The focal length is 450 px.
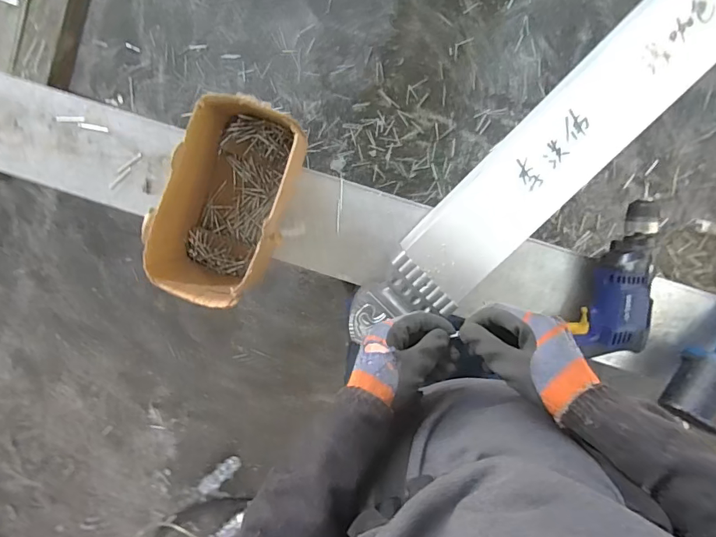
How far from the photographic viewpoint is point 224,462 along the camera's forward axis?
143.6 cm

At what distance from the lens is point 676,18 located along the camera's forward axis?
1.805 feet

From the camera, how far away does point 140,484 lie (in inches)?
57.28

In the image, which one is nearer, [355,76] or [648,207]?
[648,207]

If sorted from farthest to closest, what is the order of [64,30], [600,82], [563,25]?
[563,25] → [64,30] → [600,82]

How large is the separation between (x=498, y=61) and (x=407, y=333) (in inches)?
40.96

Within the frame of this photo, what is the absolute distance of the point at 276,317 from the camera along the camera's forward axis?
4.505 feet

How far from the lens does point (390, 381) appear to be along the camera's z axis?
459 millimetres

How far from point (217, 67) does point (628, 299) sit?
1.160m

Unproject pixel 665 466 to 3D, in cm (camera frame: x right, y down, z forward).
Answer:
(24.4, 15.9, 38.2)

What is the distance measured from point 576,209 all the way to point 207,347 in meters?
1.159

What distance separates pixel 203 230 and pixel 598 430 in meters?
0.557

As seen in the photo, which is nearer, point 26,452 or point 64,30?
point 64,30

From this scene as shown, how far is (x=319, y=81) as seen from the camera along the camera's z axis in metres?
1.264

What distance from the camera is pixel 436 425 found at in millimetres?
479

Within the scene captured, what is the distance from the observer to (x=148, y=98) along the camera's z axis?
1270 millimetres

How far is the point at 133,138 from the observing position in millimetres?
682

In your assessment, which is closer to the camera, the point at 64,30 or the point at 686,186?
the point at 64,30

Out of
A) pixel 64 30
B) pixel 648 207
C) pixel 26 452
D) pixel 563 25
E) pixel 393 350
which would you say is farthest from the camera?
pixel 26 452

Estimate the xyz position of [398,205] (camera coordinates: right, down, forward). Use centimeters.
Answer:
(5.9, -9.5, 68.9)

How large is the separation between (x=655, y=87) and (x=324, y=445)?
56.2 cm

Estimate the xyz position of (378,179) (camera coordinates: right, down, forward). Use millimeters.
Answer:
(57, -259, 1317)

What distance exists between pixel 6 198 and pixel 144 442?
880 millimetres
